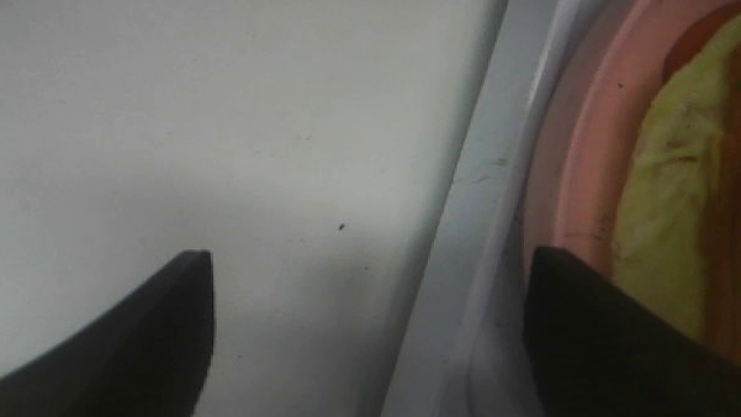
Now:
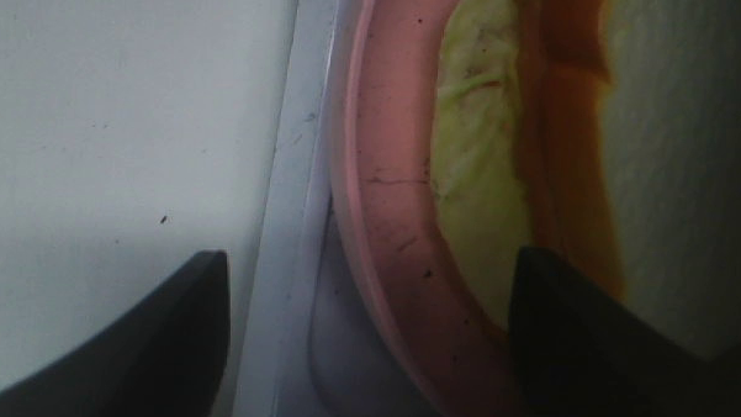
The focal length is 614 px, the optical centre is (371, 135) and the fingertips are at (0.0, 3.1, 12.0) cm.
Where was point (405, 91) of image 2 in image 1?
[595, 150]
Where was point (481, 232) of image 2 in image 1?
[652, 297]
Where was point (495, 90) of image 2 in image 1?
[691, 166]
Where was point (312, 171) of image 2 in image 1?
[497, 212]
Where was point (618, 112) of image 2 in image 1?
out of view
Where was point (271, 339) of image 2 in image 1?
[436, 356]
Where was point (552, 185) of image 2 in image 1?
[737, 267]
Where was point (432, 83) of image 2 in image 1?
[625, 147]
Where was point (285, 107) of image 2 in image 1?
[468, 145]
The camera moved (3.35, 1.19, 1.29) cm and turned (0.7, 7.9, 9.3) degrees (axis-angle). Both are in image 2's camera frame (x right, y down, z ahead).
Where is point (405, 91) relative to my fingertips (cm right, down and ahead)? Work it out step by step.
Match in image 1: (595, 150)
Lens distortion: small
Without the rotation = (595, 150) rotated by (-0.7, -7.9, -9.3) degrees = (504, 128)
Shift in x = 504 − 405 = 99 px
Pixels from centre = 504 − 371 = 133 px
Depth = (focal length × move right − pixels from centre × move ahead) ÷ shift = (614 × 3.35 − 133 × 1.29) ÷ 99 = (2056.9 − 171.57) ÷ 99 = 1885.33 ÷ 99 = 19.0 cm
Right of the camera = (x − centre x) × depth ÷ focal length = (405 − 371) × 19.0 ÷ 614 = 1.1 cm
Down from the camera = (y − centre y) × depth ÷ focal length = (91 − 135) × 19.0 ÷ 614 = -1.4 cm
From the fingertips = (right, down, depth) − fingertips = (1.1, -1.4, 19.0) − (0.0, 3.1, 12.0) = (1.1, -4.5, 7.0) cm
Is that point where the fingertips would close? no
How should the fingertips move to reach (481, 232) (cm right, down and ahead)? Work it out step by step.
Match in image 1: (652, 297)
Lens distortion: small
Without the rotation = (652, 297) rotated by (-0.7, -7.9, -9.3) degrees = (577, 258)
Shift in x = 577 − 481 = 96 px
Pixels from centre = 577 − 371 = 206 px
Depth = (focal length × move right − pixels from centre × move ahead) ÷ shift = (614 × 3.35 − 206 × 1.29) ÷ 96 = (2056.9 − 265.74) ÷ 96 = 1791.16 ÷ 96 = 18.7 cm
Right of the camera = (x − centre x) × depth ÷ focal length = (481 − 371) × 18.7 ÷ 614 = 3.4 cm
Down from the camera = (y − centre y) × depth ÷ focal length = (232 − 135) × 18.7 ÷ 614 = 3.0 cm
From the fingertips = (right, down, depth) − fingertips = (3.4, 3.0, 18.7) − (0.0, 3.1, 12.0) = (3.4, -0.1, 6.7) cm
Is that point where the fingertips would close? no
